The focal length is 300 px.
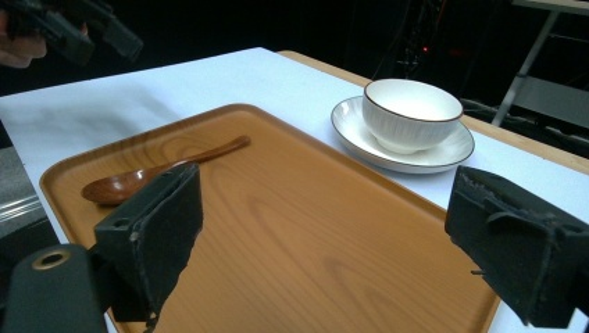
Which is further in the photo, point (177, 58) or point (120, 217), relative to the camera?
point (177, 58)

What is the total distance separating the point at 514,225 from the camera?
0.217 feet

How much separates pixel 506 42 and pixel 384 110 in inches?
76.67

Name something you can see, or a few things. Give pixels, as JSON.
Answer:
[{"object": "bowl", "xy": [413, 114]}]

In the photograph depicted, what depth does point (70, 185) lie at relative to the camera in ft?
0.980

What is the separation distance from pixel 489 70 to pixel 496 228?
2234 millimetres

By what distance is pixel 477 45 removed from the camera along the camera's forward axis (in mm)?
1838

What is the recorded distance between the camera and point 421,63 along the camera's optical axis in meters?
2.105

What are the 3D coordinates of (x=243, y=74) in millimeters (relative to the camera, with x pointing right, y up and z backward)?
(-96, 176, -578)

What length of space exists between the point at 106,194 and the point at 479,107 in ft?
7.417

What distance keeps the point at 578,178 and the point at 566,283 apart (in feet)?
1.442

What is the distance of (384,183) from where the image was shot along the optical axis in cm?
32.6

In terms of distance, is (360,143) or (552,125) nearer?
(360,143)

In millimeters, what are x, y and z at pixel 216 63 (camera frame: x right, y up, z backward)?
(-159, 210, -613)

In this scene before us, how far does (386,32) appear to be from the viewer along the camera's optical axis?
1762mm

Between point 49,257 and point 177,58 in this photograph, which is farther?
point 177,58

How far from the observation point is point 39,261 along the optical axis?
6.1 centimetres

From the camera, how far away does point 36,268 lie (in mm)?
59
